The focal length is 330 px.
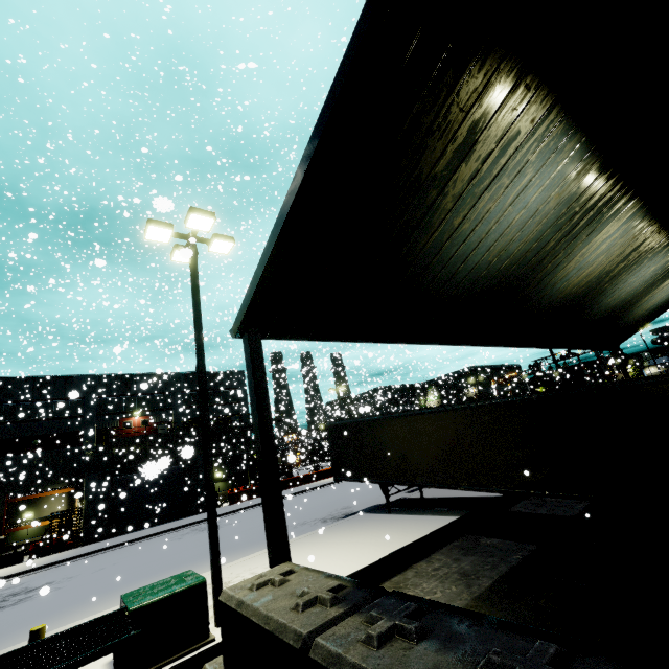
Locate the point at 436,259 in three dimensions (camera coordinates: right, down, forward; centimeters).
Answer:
(209, -154, 687)

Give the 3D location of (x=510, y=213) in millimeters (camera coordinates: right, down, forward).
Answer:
(3567, -2445, 6773)

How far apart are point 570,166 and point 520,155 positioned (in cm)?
159

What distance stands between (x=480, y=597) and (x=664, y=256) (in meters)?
13.4

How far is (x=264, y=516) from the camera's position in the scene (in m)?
5.21

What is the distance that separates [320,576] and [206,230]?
906 centimetres

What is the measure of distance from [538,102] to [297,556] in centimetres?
1278

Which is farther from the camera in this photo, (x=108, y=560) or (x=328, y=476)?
(x=328, y=476)

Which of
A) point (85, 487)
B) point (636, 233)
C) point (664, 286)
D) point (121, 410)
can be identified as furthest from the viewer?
point (121, 410)

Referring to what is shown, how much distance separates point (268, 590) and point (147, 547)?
21308 mm

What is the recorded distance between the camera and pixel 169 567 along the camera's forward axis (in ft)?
45.8

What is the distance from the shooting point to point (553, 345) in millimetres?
14758

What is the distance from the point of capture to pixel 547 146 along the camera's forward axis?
230 inches

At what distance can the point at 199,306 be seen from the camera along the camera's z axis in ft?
30.6

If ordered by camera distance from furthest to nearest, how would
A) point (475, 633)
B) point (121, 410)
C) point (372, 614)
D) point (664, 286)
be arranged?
point (121, 410) → point (664, 286) → point (372, 614) → point (475, 633)

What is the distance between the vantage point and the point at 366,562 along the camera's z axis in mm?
8891

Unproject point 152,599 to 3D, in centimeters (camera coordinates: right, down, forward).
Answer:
(-340, 493, 623)

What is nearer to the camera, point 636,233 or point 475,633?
point 475,633

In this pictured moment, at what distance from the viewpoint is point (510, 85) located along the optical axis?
468cm

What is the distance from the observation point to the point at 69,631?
8.99ft

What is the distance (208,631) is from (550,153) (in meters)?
11.0

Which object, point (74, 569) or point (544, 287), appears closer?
point (544, 287)

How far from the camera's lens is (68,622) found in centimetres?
995
